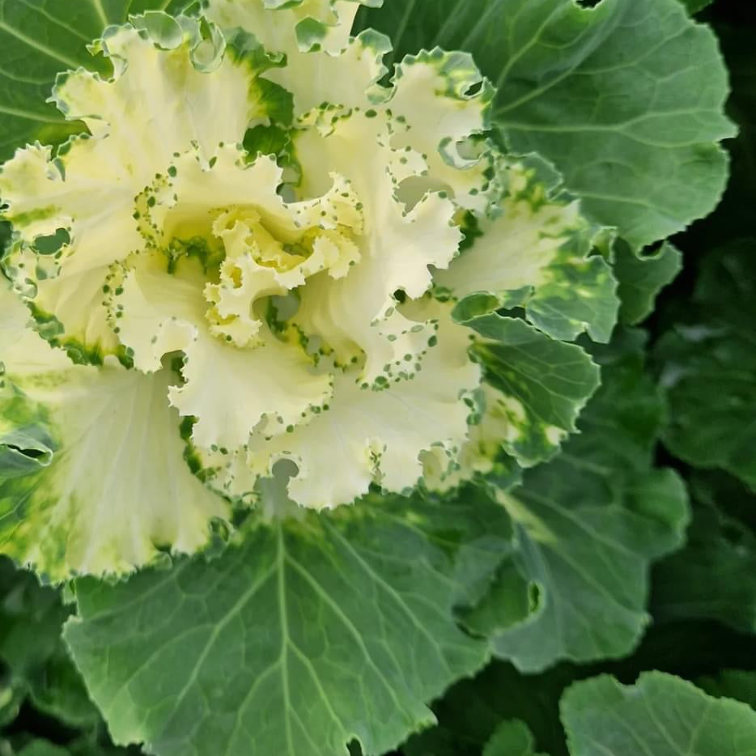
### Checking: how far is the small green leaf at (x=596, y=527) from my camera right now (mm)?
507 millimeters.

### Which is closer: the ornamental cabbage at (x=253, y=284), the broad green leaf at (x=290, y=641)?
The ornamental cabbage.

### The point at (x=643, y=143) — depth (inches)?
17.4 inches.

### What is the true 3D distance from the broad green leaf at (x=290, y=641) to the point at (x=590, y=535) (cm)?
10.7 centimeters.

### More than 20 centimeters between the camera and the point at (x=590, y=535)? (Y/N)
Y.

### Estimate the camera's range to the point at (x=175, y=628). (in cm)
46.2 centimeters.

